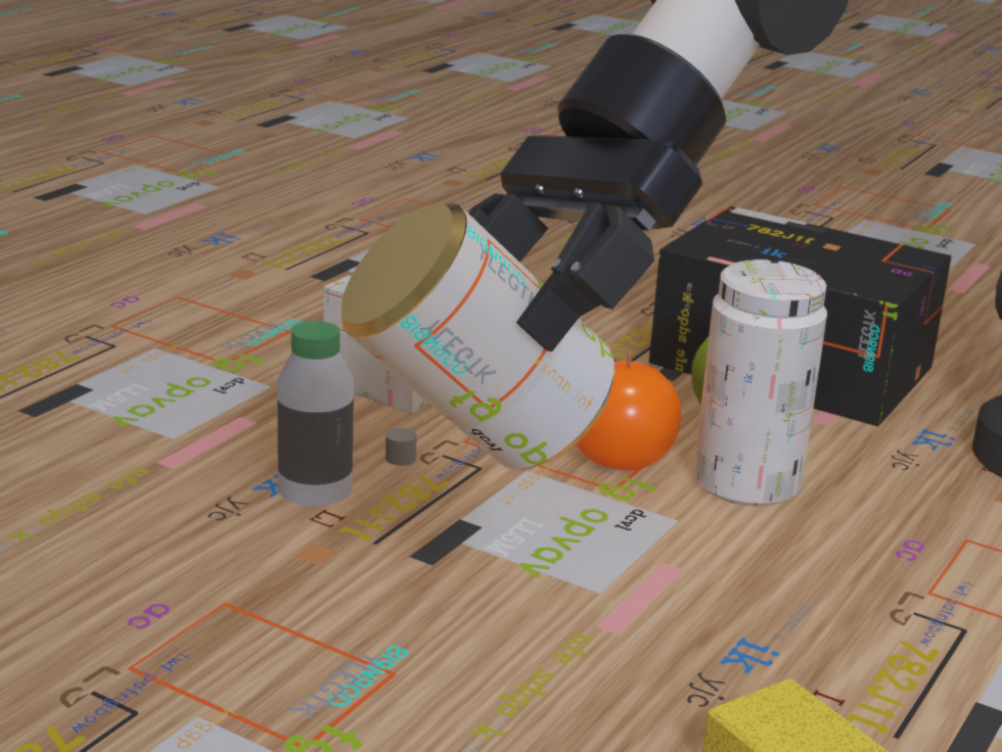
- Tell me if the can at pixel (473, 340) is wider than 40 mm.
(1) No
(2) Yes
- 2
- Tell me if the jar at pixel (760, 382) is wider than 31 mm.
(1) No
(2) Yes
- 2
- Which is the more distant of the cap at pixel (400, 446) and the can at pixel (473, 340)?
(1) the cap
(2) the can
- 1
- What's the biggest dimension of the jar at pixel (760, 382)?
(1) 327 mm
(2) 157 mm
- 2
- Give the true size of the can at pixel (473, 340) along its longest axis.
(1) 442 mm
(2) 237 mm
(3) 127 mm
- 3
